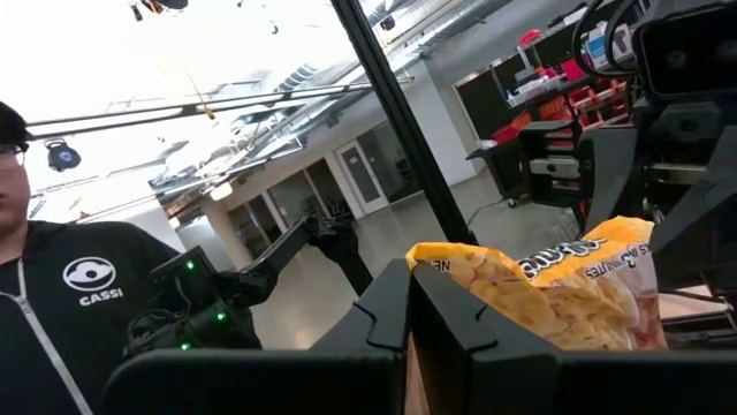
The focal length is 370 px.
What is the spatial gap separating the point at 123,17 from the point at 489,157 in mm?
3574

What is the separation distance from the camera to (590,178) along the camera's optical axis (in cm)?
21.0

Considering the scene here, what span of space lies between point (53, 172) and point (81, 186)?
1.162 feet

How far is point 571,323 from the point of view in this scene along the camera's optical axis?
0.384ft

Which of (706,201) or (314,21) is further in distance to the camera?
(314,21)

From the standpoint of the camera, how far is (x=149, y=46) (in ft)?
10.324

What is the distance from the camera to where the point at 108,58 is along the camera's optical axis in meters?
3.040

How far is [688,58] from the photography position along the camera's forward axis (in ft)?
0.584

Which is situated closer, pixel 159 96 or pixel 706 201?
pixel 706 201

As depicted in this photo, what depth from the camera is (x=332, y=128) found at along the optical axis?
18.514 feet

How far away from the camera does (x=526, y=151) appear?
0.249 metres

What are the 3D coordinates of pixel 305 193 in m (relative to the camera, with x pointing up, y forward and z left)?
(0.262, 5.651, 0.975)

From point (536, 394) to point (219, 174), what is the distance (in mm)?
5616

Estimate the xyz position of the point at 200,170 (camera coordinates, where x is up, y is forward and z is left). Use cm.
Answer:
(55.2, 507.9, 231.7)

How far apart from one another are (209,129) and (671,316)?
4791 mm

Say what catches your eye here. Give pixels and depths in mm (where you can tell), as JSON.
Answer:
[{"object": "packet", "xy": [564, 294], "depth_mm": 118}, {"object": "person", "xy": [69, 288]}]

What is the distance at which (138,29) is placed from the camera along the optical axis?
2959mm

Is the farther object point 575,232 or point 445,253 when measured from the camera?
point 575,232
